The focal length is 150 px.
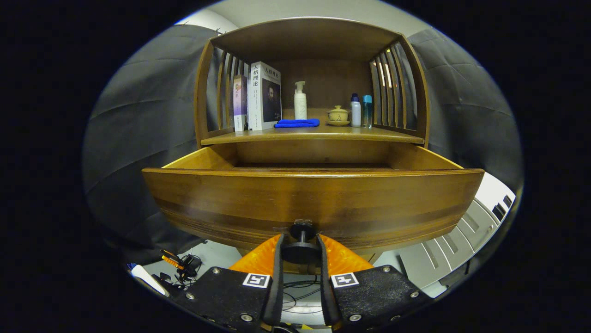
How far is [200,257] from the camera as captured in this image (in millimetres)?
752

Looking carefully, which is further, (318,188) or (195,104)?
(195,104)

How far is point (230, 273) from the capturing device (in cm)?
6.1

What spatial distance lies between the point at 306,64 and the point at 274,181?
2.160 ft

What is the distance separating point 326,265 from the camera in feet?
0.259

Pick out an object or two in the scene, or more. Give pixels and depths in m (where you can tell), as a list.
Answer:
- saucer (338,123): 0.475 m
- white pump bottle (301,101): 0.476 m
- countertop (392,134)
- dark round knob (301,249): 0.110 m
- folded blue cloth (297,122): 0.464 m
- wooden drawer (314,199): 0.133 m

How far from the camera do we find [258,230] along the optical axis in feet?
0.496

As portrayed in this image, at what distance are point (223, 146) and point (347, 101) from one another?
1.704ft

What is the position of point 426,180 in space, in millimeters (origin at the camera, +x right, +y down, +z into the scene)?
(136, 9, 119)

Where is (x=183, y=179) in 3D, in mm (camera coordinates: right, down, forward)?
(-135, 9, 139)

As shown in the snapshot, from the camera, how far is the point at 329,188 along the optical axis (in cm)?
12.9

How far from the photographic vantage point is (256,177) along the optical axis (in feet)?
0.426

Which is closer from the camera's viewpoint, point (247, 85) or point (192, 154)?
point (192, 154)

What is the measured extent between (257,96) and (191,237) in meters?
1.168

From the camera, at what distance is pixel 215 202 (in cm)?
14.4

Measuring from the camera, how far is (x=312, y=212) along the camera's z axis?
5.44 inches

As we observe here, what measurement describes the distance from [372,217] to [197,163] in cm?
32.7

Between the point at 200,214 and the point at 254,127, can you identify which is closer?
the point at 200,214
